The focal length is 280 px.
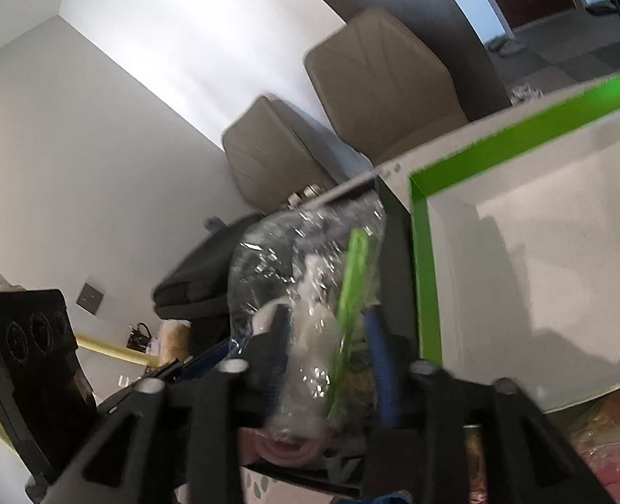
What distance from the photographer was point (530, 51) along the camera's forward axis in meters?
1.164

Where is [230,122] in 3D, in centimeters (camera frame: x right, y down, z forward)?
(-39.2, -61.4, 121.9)

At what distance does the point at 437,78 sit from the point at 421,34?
21.2cm

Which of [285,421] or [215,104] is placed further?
[215,104]

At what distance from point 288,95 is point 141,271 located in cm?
91.9

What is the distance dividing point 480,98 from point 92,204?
1.567 m

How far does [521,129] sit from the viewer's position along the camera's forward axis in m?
0.165

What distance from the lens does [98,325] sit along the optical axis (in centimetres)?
74.4

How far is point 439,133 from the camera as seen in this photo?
818mm

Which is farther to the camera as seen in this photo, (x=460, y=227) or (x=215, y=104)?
(x=215, y=104)

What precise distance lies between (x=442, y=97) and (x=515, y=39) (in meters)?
1.769

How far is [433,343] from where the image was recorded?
0.521 feet

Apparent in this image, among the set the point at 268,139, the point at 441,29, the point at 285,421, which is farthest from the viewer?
the point at 268,139

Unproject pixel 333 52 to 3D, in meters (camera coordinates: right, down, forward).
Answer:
(0.073, -0.710, 0.824)

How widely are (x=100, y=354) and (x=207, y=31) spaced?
1.282 meters

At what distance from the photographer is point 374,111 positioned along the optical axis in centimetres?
90.6

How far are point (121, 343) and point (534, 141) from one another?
1.130 meters

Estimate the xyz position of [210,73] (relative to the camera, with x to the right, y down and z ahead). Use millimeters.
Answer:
(-461, -784, 1018)

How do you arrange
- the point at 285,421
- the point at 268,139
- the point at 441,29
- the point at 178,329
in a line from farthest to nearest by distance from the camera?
1. the point at 268,139
2. the point at 441,29
3. the point at 178,329
4. the point at 285,421

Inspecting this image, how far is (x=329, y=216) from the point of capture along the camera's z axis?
174 mm

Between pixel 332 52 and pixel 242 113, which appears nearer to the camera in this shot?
pixel 332 52

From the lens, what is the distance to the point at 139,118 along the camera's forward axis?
1038 mm

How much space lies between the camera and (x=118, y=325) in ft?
2.631
